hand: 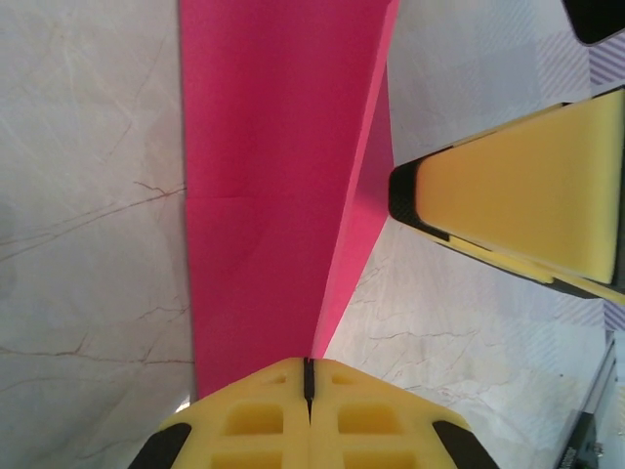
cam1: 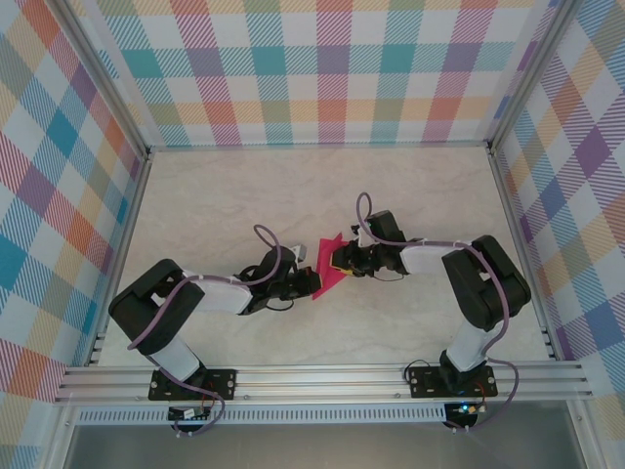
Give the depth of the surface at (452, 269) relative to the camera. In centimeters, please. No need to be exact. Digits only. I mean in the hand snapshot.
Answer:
20
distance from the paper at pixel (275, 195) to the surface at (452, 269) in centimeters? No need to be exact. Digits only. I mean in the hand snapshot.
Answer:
14
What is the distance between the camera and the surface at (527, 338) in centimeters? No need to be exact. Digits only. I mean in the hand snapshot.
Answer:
28
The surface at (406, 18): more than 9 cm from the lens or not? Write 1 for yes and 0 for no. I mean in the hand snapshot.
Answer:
1
